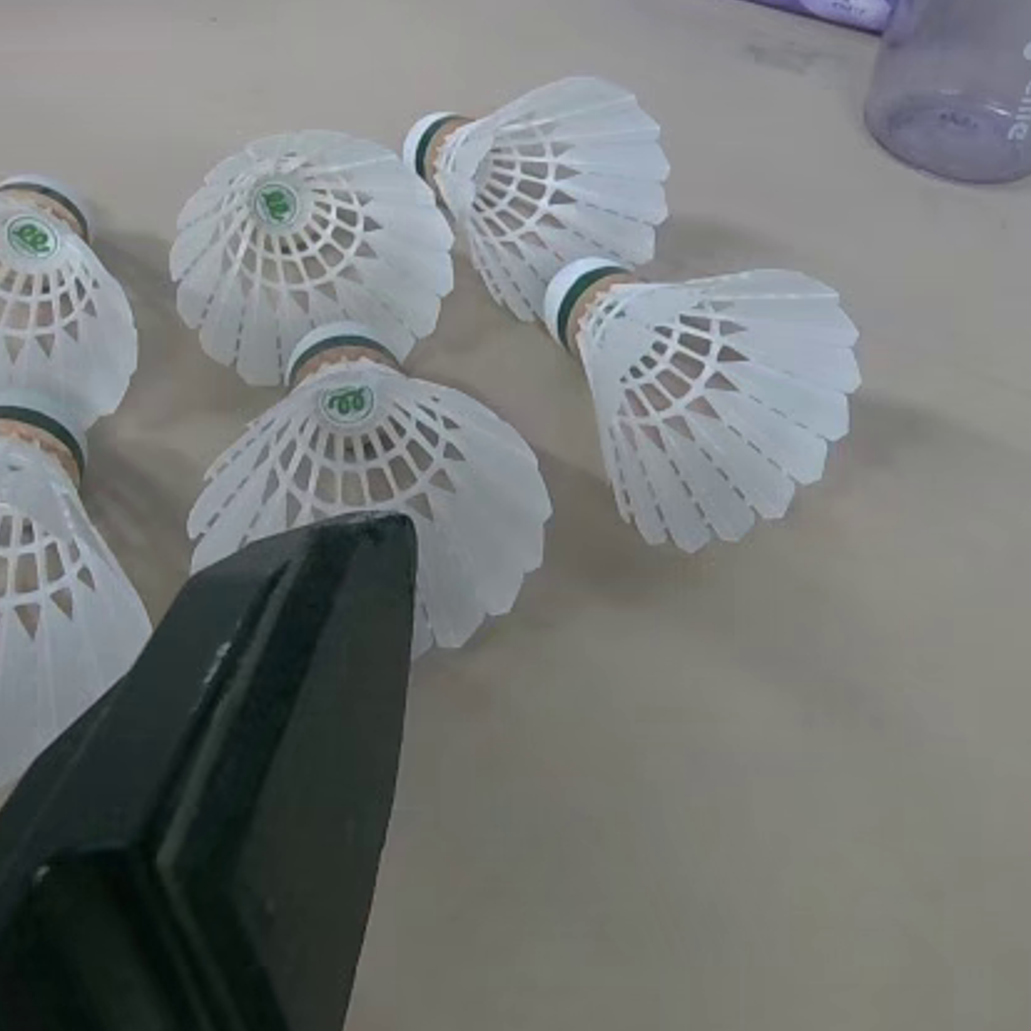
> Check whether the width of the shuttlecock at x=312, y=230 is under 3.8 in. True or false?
True
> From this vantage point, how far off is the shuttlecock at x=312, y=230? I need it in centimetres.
24.2 cm
